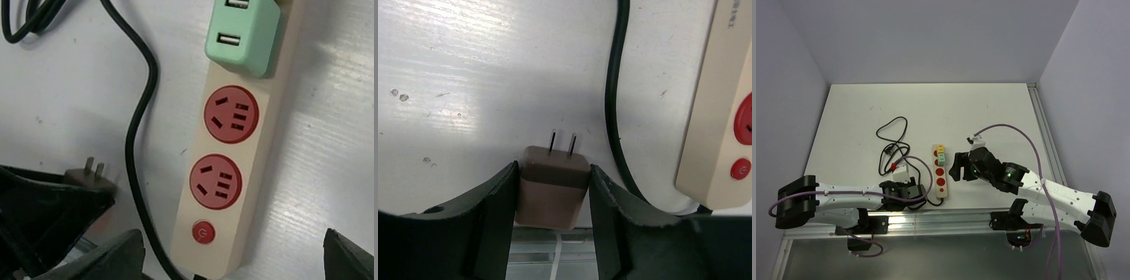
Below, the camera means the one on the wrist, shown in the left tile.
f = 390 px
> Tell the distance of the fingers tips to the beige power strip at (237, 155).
0.111 m
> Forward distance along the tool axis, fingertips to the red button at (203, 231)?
0.067 m
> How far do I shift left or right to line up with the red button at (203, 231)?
0.023 m left
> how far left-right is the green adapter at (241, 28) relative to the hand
0.003 m right
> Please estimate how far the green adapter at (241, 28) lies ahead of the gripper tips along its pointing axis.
0.105 m
